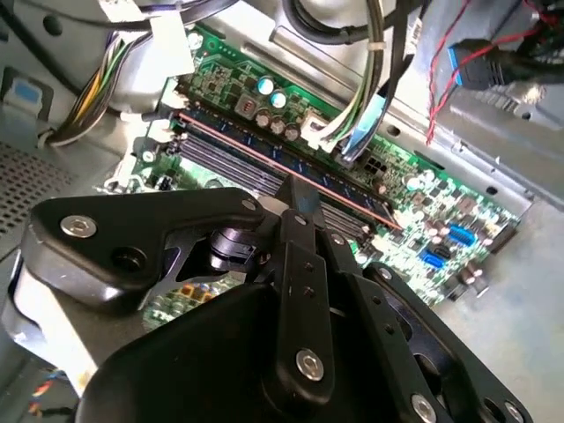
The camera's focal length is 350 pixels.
depth of the surface at (401, 47) (centimetres): 15
the surface at (446, 274) depth from viewpoint (centimetres): 26
camera range to the surface at (523, 77) (centimetres): 14
Euclidean distance the surface at (146, 207) to the surface at (401, 47) (centimetres): 13
the surface at (169, 348) distance to camera (centimetres): 6
camera-to-surface at (146, 207) distance (centimetres): 9
the surface at (89, 33) or the surface at (161, 303) farther away: surface at (161, 303)
